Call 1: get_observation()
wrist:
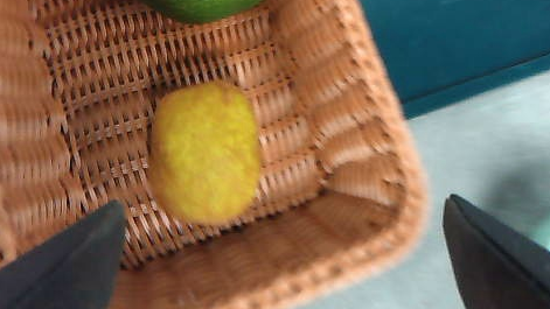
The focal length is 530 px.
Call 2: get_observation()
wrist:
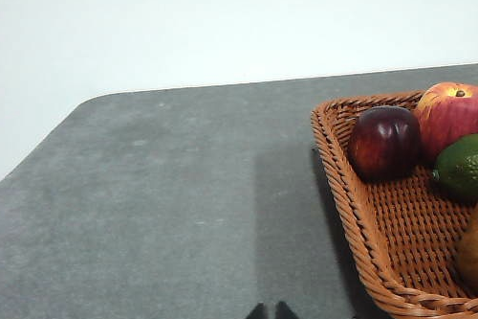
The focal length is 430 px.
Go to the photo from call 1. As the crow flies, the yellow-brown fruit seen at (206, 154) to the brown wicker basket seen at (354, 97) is 8.3 centimeters.
